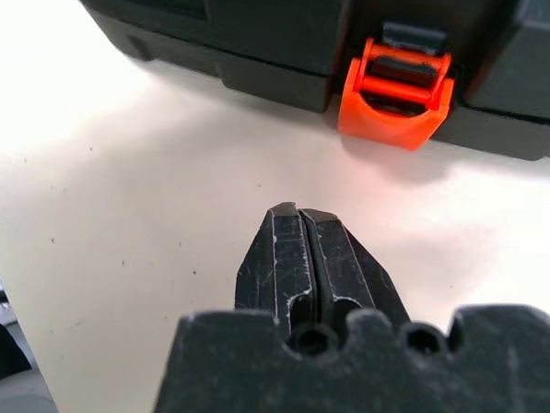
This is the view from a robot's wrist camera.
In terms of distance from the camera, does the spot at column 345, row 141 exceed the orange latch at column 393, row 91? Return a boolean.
true
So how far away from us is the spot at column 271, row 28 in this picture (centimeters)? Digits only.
9.5
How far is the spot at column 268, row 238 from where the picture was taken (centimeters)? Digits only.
7.8
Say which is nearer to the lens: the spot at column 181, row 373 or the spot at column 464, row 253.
spot at column 181, row 373
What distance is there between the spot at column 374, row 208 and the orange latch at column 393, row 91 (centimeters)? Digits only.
3.8
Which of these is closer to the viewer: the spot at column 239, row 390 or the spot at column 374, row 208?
spot at column 239, row 390
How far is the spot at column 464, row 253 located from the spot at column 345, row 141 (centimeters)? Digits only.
5.3
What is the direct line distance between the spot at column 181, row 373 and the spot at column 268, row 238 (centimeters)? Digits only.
3.4
